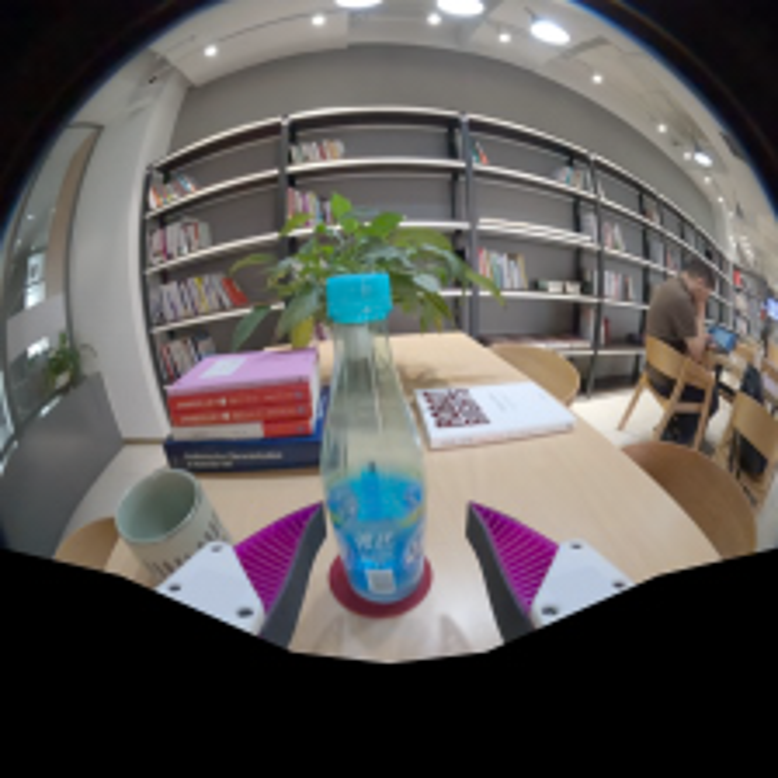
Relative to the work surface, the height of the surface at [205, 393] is 11 centimeters.
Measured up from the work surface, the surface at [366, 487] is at 13 centimeters.
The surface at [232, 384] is 12 centimeters above the work surface.
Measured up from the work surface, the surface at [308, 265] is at 25 centimeters.
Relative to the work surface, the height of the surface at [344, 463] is 15 centimeters.
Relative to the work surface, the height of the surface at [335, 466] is 14 centimeters.
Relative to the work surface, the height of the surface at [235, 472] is 0 centimeters.
